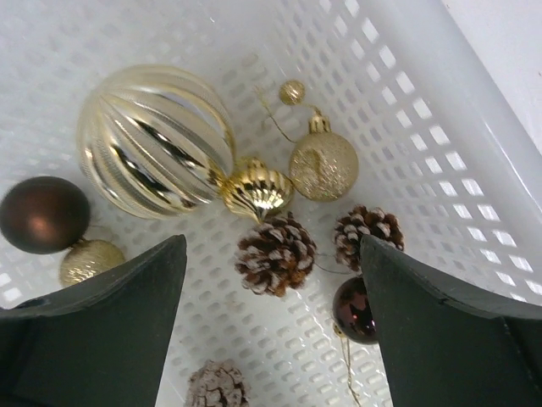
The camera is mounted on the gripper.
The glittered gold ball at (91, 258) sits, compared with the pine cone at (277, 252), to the left in the photo.
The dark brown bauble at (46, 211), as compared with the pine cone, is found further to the left in the image.
